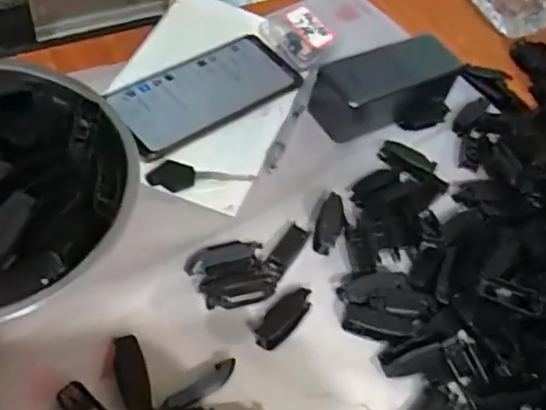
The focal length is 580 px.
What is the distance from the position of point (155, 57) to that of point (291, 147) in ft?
0.481

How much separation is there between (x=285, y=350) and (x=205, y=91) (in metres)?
0.228

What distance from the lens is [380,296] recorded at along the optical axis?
0.398 metres

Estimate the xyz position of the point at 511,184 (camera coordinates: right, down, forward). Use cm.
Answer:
(18.8, -1.6, 45.3)

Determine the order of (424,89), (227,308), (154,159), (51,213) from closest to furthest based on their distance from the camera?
1. (51,213)
2. (227,308)
3. (154,159)
4. (424,89)

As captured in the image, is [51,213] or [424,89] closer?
[51,213]

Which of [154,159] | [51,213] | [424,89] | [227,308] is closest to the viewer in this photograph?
[51,213]

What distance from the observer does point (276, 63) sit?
1.703 feet

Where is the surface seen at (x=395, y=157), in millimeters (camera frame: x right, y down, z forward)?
(103, -40, 483)

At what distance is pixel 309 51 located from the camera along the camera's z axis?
538 millimetres

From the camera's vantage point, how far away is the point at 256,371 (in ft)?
1.213

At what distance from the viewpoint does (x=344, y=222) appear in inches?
17.19

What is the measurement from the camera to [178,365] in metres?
0.364

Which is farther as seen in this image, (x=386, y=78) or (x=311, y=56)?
(x=311, y=56)

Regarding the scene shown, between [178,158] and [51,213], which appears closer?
[51,213]

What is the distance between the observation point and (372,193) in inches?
18.00

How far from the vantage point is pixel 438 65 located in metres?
0.492

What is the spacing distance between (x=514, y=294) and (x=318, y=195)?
157 millimetres

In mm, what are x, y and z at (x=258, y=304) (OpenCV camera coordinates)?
(-10, 68, 396)

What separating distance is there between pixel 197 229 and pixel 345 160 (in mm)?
141

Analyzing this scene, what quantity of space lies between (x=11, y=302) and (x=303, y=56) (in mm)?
340

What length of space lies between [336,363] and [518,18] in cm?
41.3

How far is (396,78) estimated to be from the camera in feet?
1.557
